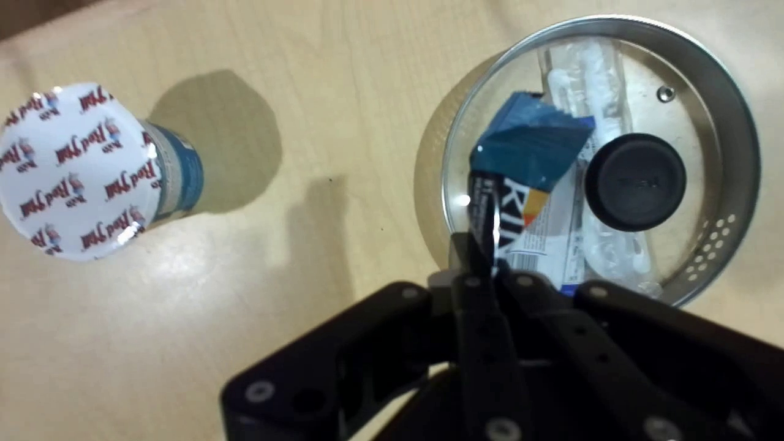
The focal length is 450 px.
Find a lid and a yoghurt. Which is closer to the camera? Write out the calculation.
Lid: at (738, 177), depth: about 30.6 cm
Yoghurt: at (80, 171), depth: about 25.4 cm
Depths: 25.4 < 30.6
Closer to the camera: yoghurt
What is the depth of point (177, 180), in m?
0.29
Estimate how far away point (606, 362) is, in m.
0.09
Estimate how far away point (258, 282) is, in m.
0.34
